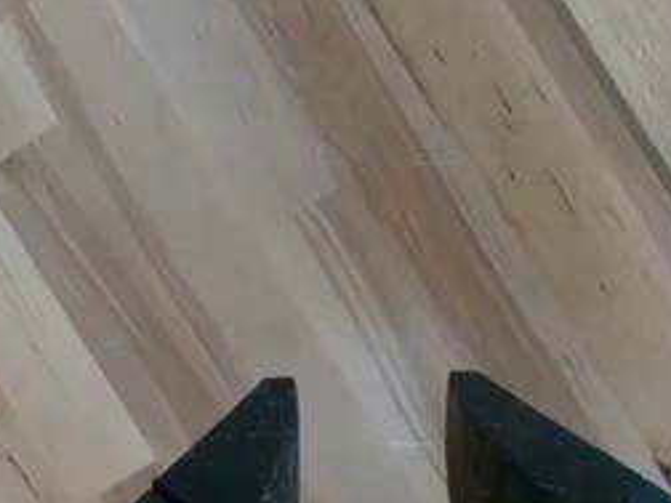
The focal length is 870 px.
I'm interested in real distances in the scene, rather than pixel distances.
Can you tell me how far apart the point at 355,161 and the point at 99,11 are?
4.88 inches

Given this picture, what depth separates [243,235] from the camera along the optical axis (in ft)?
1.182

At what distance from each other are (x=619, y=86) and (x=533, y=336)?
0.555 feet

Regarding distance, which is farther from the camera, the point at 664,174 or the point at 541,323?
the point at 541,323

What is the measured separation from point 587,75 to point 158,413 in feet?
0.738

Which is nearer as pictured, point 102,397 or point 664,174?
point 664,174

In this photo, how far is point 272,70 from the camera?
1.163ft

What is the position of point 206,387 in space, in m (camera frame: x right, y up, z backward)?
(-0.056, -0.058, -0.366)

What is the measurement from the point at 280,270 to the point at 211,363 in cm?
5.0

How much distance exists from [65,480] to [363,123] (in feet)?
0.662

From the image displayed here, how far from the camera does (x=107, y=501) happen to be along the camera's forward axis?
0.373 m

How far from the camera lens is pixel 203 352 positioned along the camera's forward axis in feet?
1.198

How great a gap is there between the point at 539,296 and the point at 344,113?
108 mm

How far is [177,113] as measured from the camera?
358mm

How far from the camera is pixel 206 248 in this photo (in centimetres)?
36.2

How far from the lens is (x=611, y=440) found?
356 mm

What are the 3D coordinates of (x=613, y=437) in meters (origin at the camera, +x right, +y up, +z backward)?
(0.113, -0.076, -0.356)

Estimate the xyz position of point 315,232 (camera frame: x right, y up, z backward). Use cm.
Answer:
(-0.9, 0.8, -35.8)

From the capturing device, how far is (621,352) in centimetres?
35.3

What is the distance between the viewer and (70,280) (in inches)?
14.43
